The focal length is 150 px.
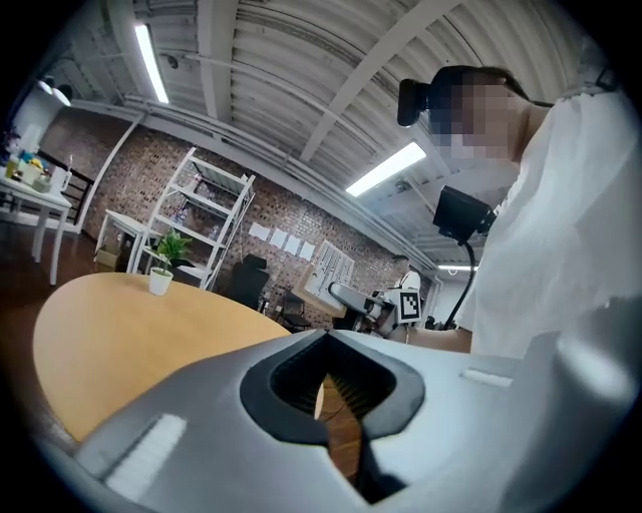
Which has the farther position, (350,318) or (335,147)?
(335,147)

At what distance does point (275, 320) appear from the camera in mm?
2365

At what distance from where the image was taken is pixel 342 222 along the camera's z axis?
3.144 meters

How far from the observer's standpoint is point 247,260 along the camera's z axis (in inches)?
83.08

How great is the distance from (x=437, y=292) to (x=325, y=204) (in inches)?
181.71

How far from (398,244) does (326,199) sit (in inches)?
82.19

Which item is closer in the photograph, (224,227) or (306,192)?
(224,227)

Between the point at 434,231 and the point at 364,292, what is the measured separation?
2179 mm

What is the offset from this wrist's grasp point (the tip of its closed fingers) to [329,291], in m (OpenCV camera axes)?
(0.002, 0.013, 0.157)

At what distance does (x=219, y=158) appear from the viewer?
2116mm

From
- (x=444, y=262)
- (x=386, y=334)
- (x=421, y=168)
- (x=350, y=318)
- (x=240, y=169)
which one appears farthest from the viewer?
(x=444, y=262)

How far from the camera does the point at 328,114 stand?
131.3 cm

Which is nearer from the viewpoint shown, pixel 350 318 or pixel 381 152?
pixel 350 318

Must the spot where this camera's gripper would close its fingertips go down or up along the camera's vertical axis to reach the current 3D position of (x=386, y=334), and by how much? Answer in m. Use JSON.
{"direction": "down", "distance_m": 0.090}

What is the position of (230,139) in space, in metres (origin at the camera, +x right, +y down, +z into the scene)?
(-1.588, -1.947, 1.937)

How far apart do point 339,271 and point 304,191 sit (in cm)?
276.9

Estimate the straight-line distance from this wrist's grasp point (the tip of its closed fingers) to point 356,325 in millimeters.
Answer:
212

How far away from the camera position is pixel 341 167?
2468mm

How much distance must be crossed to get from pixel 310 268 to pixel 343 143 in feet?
7.818

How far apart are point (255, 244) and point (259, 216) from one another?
0.487m

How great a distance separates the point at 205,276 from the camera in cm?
152.2

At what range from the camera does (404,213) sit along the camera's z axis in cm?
294.0

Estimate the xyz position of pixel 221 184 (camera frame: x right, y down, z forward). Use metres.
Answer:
(-1.728, -1.173, 2.113)

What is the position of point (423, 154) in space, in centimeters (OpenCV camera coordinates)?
(91.2, -91.6, 108.3)

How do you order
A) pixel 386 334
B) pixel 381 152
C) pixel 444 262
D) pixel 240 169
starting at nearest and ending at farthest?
pixel 386 334 → pixel 381 152 → pixel 240 169 → pixel 444 262

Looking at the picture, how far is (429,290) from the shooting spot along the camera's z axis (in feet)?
14.931

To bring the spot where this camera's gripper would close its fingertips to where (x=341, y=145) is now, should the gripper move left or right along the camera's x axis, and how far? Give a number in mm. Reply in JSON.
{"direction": "right", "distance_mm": 256}
